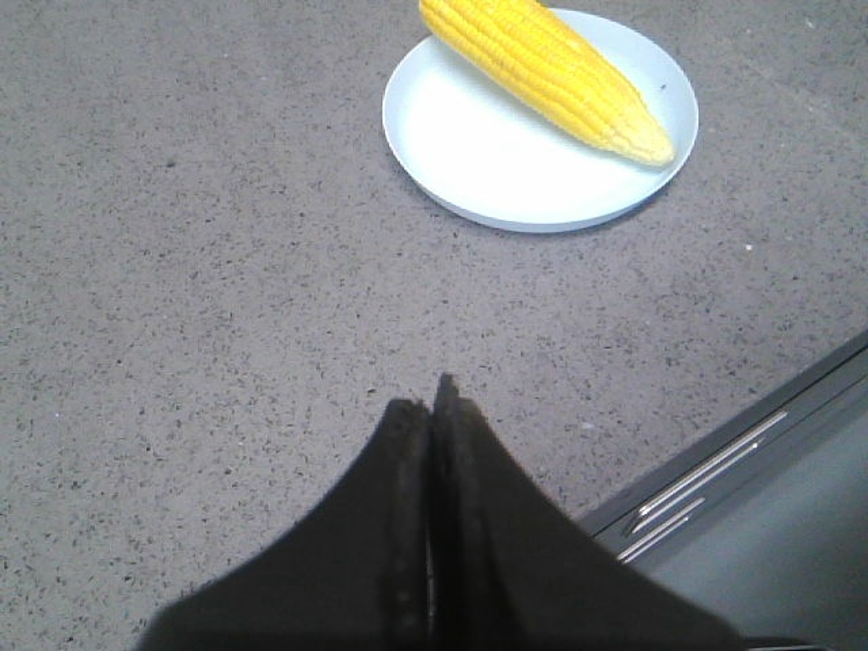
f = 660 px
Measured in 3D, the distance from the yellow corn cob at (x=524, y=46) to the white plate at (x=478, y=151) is 6.3 cm.
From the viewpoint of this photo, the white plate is 39.7 cm away.
